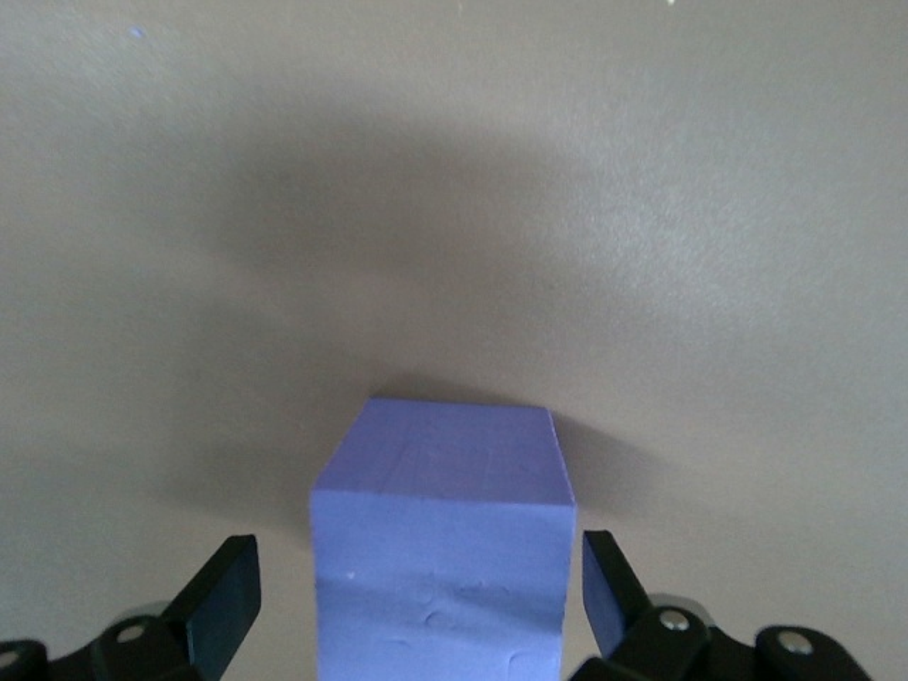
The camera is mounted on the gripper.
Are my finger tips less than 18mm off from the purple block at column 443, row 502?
No
